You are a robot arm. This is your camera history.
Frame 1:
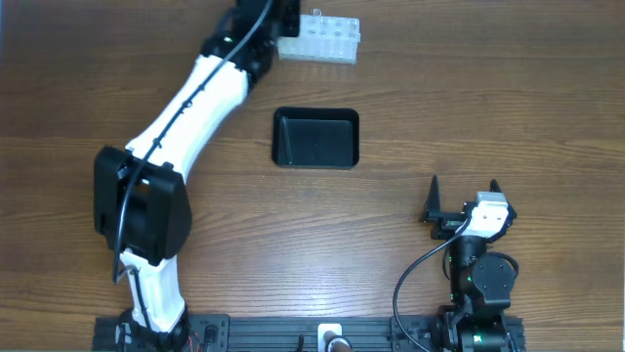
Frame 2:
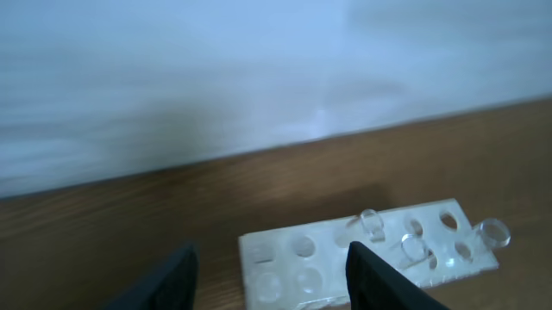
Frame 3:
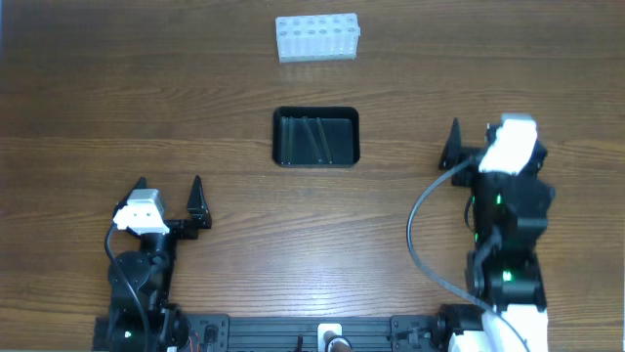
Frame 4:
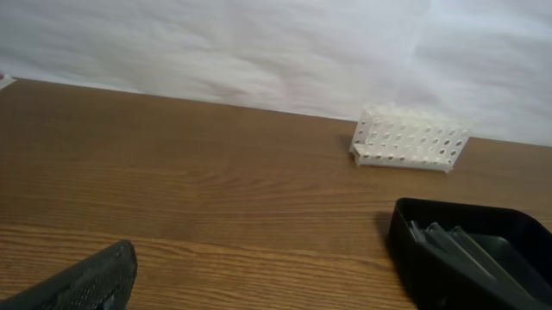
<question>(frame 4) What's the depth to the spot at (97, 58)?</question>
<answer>About 58.7 centimeters</answer>
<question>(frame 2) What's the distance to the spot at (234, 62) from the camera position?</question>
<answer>About 25.0 centimeters</answer>
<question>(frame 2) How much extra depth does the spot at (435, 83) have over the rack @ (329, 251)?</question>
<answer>About 14.1 centimeters</answer>
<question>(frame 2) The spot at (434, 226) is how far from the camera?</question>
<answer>About 21.6 centimeters</answer>
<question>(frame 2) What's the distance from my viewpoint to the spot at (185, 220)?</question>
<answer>About 30.7 centimeters</answer>
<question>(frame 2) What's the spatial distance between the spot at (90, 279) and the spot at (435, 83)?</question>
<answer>About 44.1 centimeters</answer>
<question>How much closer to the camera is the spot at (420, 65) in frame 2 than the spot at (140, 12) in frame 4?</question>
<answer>22.3 centimeters</answer>
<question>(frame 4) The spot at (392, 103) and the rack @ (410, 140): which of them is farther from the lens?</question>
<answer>The spot at (392, 103)</answer>
